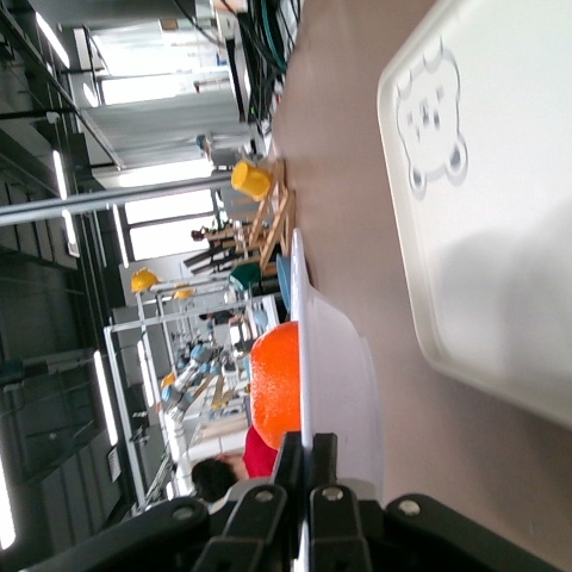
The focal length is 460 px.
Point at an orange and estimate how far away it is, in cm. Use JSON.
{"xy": [275, 390], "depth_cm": 21.7}
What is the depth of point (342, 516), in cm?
10.7
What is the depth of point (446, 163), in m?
0.351
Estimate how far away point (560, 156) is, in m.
0.237
